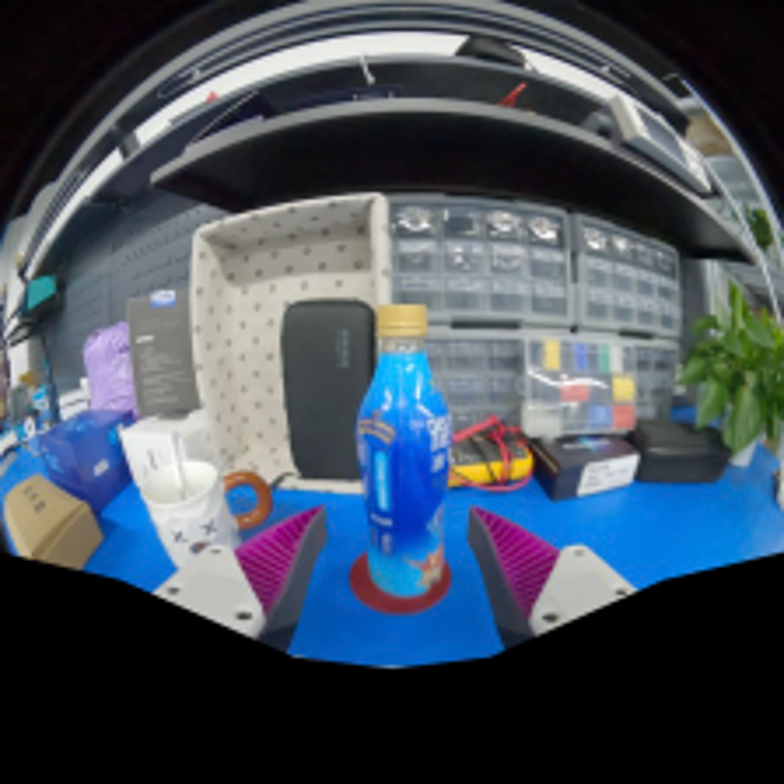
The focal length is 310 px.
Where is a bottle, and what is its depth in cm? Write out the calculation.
Location: (404, 474)
Edge pixels: (358, 451), (446, 451)
Size in the image = 446 − 358 = 88 px
Real size ≈ 5.3 cm
Distance = focal length × real size ÷ size in the image = 310 × 5.3 ÷ 88 = 18.7 cm
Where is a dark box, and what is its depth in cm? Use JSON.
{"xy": [582, 467], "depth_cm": 30.9}
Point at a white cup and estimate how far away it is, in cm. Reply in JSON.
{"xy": [183, 467], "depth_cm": 24.6}
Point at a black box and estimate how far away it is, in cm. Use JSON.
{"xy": [327, 386], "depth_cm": 34.0}
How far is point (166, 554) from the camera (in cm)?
22.0
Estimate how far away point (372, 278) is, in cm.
38.0
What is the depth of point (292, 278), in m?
0.384
